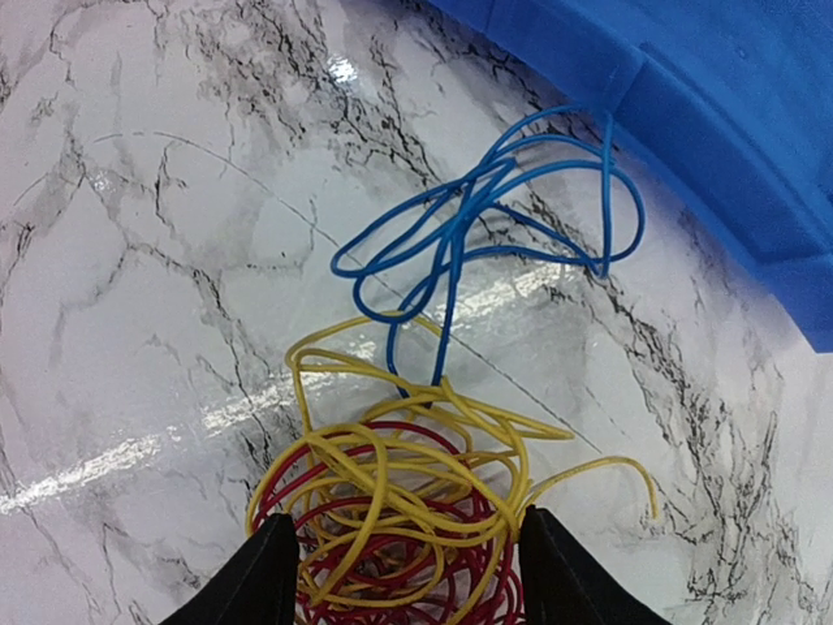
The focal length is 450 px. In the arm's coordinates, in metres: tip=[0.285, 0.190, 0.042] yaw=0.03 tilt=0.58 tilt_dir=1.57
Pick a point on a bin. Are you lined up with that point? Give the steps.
Bin: at (729, 117)
Where the gripper would land: (409, 522)
Error right in the image ≈ 0.077 m
Error up in the image ≈ 0.095 m
Image right, in the arm's axes = (cos(yaw), sin(yaw)) = (cos(0.03), sin(0.03)) = (1.000, 0.030)
Image up, in the arm's axes = (-sin(yaw), cos(yaw)) = (-0.030, 1.000)
Move = error right · image right + error up · image up = 0.077 · (1.000, 0.030) + 0.095 · (-0.030, 1.000) = (0.074, 0.097) m
Goal = tip + move = (0.285, 0.190) + (0.074, 0.097) = (0.359, 0.287) m
Length of the move = √(0.074² + 0.097²) = 0.122 m
Lined up (within 0.02 m)? 0.122 ≥ 0.02, so no
